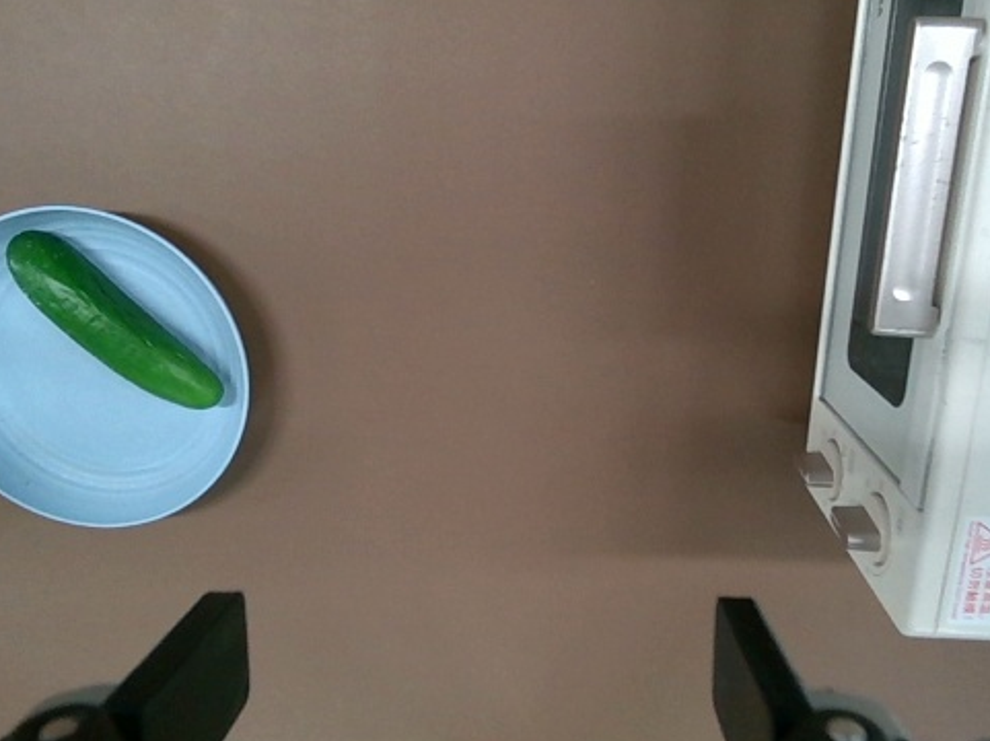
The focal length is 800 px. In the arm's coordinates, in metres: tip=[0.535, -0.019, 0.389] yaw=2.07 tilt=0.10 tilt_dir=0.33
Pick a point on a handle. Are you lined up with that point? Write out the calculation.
Handle: pixel (914, 173)
Spot straight below the gripper: (543, 273)
Gap right in the picture ~ 0.165 m
Gap up in the picture ~ 0.069 m
Picture right, in the arm's axes = (cos(yaw), sin(yaw)) = (cos(2.07), sin(2.07)) = (-0.479, 0.878)
Picture up, in the arm's axes = (-sin(yaw), cos(yaw)) = (-0.878, -0.479)
Move = gap right * picture right + gap up * picture up = 0.165 * (-0.479, 0.878) + 0.069 * (-0.878, -0.479) = (-0.140, 0.112) m
New position = tip + move = (0.535, -0.019) + (-0.140, 0.112) = (0.395, 0.093) m
Distance to move = sqrt((-0.140)**2 + 0.112**2) = 0.179 m
Lined up (within 0.02 m)? 0.179 >= 0.02, so no
